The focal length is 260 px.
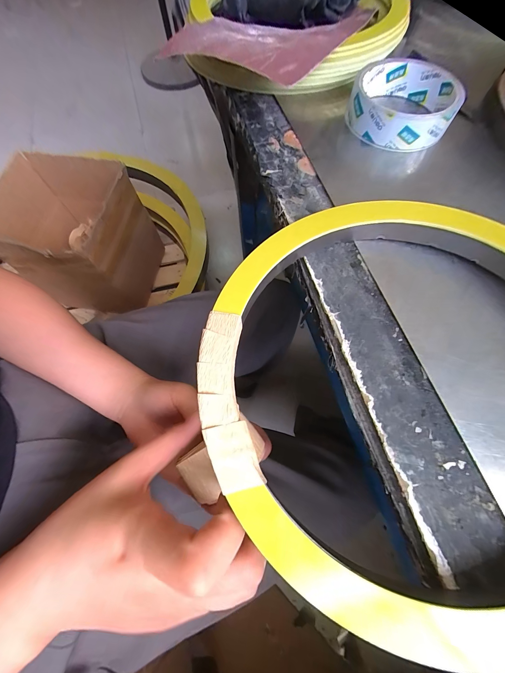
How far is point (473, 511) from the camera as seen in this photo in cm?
12.5

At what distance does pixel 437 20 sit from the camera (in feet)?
1.061

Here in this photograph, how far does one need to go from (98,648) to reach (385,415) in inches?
15.30

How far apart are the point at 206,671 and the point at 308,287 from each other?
94.5cm

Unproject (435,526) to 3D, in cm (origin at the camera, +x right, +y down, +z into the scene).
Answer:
(8.7, 9.1, 12.4)

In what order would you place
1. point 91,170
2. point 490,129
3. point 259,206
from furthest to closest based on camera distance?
point 91,170 → point 259,206 → point 490,129

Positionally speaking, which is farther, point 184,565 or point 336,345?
point 336,345

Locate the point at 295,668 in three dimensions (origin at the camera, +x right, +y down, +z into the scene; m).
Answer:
(0.103, 0.802, 0.626)

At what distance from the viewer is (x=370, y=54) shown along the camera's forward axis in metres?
0.267

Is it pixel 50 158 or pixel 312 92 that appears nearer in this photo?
pixel 312 92

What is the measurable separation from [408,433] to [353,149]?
246 mm

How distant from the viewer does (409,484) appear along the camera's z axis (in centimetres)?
13.0

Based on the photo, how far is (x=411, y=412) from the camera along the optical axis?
0.471ft

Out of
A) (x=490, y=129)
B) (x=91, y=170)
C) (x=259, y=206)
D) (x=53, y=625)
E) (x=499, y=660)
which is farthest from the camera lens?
(x=91, y=170)

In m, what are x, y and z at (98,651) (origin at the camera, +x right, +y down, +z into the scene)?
(-0.161, 0.329, 0.271)

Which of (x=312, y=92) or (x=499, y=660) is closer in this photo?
(x=499, y=660)

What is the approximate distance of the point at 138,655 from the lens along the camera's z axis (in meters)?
0.280

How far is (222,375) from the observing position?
0.139m

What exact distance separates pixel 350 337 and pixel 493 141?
244 millimetres

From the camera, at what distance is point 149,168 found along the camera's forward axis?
2.952 feet

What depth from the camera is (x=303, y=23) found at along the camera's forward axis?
10.36 inches

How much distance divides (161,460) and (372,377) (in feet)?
0.464

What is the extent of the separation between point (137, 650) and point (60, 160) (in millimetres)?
979
